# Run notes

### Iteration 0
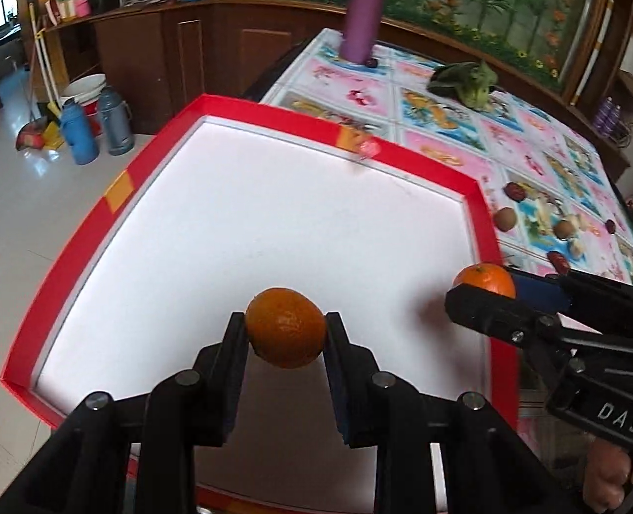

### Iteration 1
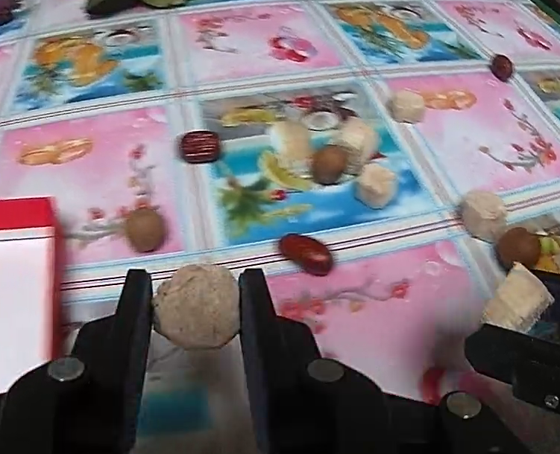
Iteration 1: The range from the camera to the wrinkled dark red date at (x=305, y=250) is 22.5 cm.

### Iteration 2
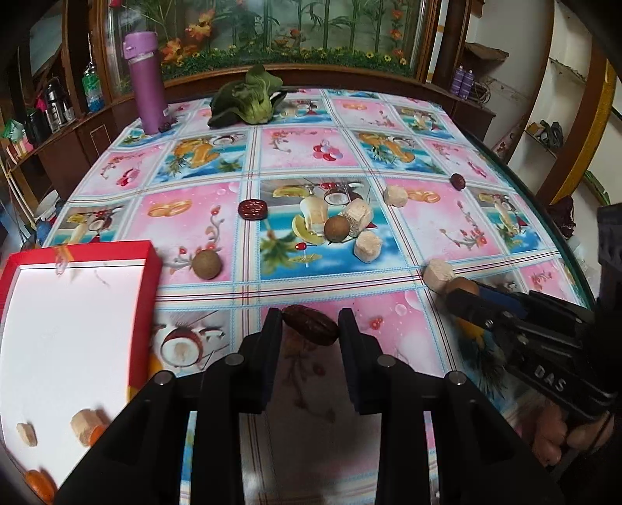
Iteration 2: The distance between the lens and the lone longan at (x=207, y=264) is 16.7 cm.
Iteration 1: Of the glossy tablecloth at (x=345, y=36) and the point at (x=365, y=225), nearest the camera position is the point at (x=365, y=225).

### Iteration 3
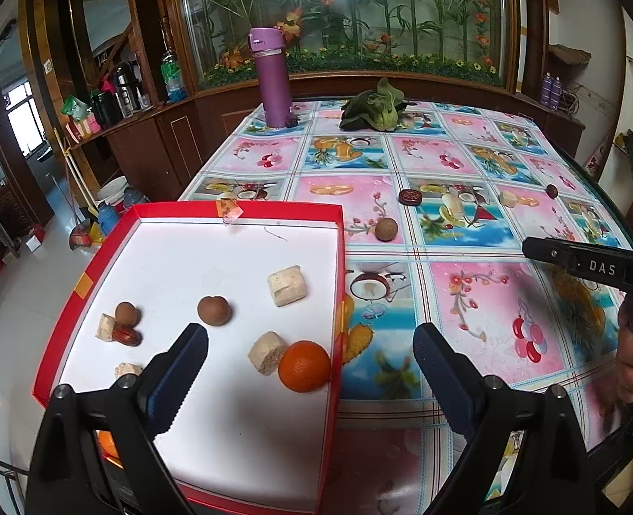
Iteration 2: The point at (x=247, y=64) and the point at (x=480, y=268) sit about 130.9 cm from each other.
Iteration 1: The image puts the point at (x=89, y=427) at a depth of 7.0 cm.
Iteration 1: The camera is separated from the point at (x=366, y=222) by 25.3 cm.
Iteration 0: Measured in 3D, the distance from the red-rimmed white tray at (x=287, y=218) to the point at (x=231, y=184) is 4.8 cm.
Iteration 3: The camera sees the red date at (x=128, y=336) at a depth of 17.2 cm.
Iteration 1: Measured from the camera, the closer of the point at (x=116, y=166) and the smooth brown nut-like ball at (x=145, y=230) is the smooth brown nut-like ball at (x=145, y=230).
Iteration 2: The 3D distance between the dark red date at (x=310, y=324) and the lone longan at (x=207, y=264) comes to 9.6 cm.
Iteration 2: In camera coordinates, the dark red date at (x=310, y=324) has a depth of 11.5 cm.
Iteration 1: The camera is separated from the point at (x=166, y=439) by 17.2 cm.
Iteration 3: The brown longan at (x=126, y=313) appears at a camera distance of 18.1 cm.
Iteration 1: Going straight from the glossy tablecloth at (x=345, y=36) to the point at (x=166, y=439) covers 35.0 cm.
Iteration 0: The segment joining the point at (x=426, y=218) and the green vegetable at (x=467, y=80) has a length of 33.0 cm.
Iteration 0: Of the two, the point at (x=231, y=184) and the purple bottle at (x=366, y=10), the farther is the purple bottle at (x=366, y=10).
